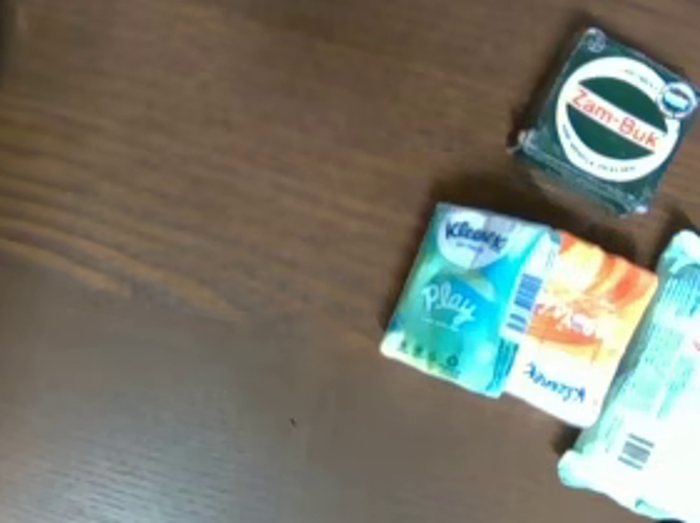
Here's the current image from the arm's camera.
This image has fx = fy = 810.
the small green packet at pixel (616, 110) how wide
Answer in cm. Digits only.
6.2
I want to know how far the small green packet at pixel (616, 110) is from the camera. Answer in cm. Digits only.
36.0
